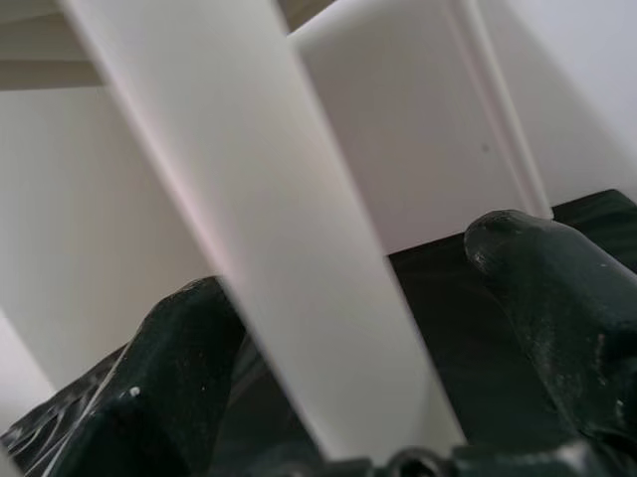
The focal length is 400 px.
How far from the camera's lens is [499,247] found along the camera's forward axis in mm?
83

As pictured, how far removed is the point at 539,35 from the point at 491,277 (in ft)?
1.478

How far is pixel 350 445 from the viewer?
7.1 centimetres

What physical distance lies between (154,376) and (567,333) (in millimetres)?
65

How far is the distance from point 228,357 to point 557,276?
59 mm

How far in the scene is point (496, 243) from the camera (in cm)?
8.5

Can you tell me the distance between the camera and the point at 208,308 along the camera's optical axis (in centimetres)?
7.4

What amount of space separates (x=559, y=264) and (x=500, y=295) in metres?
0.020

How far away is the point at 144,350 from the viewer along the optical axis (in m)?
0.064

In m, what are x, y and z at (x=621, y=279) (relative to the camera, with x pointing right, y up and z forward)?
(0.045, -0.007, 0.060)

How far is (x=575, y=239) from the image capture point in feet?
0.238

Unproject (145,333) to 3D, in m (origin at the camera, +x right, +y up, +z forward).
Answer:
(-0.029, -0.017, 0.068)

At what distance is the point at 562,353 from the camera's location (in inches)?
2.52

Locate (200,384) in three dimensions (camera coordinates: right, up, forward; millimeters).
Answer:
(-20, -26, 69)

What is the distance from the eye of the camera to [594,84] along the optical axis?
42.1cm

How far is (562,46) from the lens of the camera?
0.423 metres
